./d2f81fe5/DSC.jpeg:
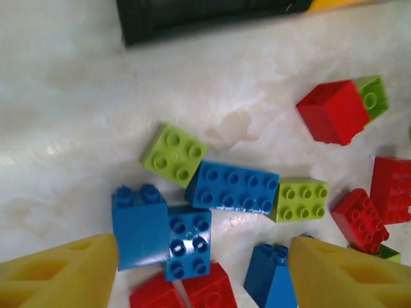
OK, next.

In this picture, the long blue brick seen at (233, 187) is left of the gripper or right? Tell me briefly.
Right.
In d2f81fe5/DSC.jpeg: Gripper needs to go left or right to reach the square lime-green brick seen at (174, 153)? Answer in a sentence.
I'd say left.
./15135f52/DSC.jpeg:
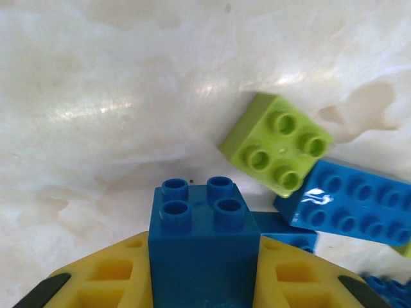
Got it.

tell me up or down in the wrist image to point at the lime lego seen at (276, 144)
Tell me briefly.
Up in the wrist-cam view.
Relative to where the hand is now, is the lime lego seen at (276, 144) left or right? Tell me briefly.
Right for the lime lego seen at (276, 144).
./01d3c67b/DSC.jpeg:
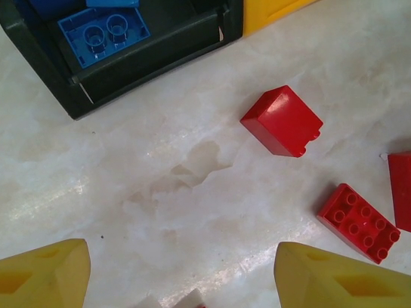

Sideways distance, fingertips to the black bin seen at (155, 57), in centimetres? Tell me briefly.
Maybe 1.6 cm to the left.
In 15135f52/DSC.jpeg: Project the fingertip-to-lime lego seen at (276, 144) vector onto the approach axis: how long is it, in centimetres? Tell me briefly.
2.1 cm from the fingertips.
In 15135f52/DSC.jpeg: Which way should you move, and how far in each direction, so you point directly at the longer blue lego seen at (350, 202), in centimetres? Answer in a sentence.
Translate 6.6 cm to the right and 0.4 cm up.
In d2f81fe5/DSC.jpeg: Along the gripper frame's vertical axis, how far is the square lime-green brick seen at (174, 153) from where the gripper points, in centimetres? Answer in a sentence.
Moving 0.4 cm up aligns it.
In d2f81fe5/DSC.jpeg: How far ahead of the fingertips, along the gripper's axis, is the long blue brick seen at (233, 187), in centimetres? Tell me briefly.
Around 8.0 cm to go.
